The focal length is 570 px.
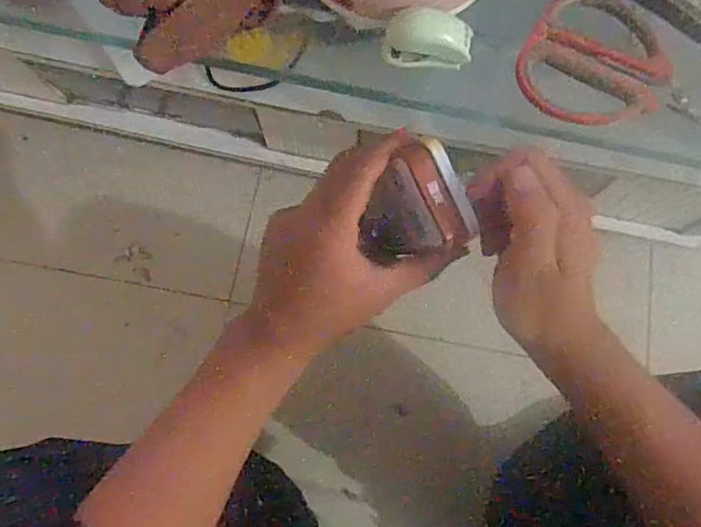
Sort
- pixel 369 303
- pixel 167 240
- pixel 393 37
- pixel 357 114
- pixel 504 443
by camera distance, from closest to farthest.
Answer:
pixel 369 303
pixel 393 37
pixel 357 114
pixel 504 443
pixel 167 240

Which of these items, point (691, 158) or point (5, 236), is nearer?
point (691, 158)

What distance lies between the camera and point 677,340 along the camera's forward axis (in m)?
0.856

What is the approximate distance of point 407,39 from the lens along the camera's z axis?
39.2cm

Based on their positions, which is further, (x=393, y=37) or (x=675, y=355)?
(x=675, y=355)

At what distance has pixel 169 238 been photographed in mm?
879

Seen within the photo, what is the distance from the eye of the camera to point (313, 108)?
62.1cm

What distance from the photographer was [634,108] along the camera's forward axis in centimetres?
40.0

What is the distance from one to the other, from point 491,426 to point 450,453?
0.221 ft

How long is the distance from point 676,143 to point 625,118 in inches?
1.52

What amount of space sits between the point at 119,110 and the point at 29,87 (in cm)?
14.6

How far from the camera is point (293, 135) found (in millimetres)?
758

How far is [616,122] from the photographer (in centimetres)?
40.5

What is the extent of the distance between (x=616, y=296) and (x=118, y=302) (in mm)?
756

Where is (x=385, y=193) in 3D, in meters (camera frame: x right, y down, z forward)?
(0.021, -0.042, 0.336)

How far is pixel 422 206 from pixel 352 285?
0.064 metres

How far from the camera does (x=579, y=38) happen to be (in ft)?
1.303

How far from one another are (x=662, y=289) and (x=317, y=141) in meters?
0.555

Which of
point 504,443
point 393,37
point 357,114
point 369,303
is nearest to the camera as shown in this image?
point 369,303

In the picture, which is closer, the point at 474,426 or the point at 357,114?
the point at 357,114

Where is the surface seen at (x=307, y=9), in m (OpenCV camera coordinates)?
(-0.033, -0.196, 0.427)

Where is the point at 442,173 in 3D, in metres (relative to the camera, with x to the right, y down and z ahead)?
(0.053, -0.053, 0.329)

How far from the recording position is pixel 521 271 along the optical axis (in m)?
0.323
